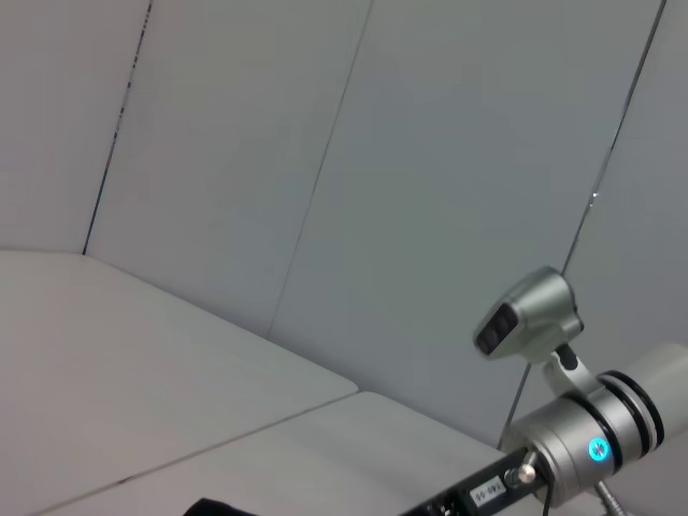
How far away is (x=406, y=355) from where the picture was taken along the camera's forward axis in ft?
3.107

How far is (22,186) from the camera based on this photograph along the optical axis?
1.012 m

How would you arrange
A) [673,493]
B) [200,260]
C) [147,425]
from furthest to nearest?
[200,260], [673,493], [147,425]

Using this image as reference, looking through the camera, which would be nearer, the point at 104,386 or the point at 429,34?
the point at 104,386

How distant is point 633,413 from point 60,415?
0.472m

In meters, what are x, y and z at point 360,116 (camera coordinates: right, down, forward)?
(0.035, -0.216, 0.974)

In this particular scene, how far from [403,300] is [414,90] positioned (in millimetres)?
302

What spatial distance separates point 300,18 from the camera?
101.0 cm

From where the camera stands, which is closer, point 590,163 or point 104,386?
point 104,386

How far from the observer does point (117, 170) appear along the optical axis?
1.139 m

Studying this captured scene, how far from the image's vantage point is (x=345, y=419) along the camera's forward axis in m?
0.805

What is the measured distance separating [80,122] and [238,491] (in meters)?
0.735

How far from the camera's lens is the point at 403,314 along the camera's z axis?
0.950 m

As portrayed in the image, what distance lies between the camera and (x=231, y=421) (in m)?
0.691

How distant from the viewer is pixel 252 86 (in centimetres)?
104.2

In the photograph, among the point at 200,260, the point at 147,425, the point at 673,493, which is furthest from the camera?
the point at 200,260

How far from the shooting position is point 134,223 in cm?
113.0

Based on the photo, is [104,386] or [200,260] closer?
[104,386]

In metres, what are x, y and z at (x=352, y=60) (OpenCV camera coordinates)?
(0.022, -0.300, 0.978)

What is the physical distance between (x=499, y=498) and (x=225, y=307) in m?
0.682

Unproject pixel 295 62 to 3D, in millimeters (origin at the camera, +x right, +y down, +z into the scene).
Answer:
(-65, -307, 1013)

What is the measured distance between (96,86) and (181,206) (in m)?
0.232

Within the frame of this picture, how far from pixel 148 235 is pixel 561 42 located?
708 millimetres
